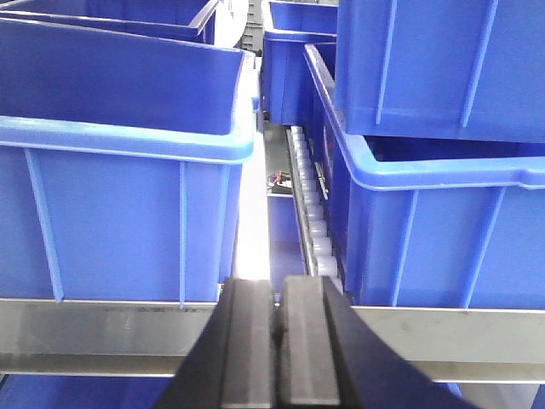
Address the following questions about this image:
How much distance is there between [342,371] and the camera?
76mm

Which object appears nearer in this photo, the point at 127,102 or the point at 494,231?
the point at 494,231

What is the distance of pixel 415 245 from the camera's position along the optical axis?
14.02 inches

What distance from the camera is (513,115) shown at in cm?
34.5

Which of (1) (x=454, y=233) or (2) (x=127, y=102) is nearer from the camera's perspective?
(1) (x=454, y=233)

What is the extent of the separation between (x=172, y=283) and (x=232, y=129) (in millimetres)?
139

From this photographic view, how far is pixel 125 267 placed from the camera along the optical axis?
34.2 cm

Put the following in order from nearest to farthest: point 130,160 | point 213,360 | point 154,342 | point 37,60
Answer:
point 213,360, point 130,160, point 154,342, point 37,60

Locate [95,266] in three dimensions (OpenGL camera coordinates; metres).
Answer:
(-0.141, -0.061, -0.340)

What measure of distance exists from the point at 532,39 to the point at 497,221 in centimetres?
14.0

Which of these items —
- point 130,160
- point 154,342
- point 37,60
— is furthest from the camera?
point 37,60

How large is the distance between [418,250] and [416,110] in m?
0.118

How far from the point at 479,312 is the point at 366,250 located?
129 mm

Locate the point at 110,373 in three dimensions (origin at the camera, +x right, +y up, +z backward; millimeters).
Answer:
(-154, -175, -406)

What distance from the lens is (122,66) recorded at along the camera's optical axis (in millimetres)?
565

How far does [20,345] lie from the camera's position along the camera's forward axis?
1.209 feet

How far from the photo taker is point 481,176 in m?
0.313

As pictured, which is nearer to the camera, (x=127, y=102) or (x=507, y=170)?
(x=507, y=170)

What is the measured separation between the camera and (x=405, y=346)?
0.400 m

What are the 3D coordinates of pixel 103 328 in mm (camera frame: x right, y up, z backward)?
(-145, -119, -366)

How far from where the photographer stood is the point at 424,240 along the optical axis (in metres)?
0.354

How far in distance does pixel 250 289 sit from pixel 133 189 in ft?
0.733

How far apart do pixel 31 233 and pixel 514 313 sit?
16.43 inches
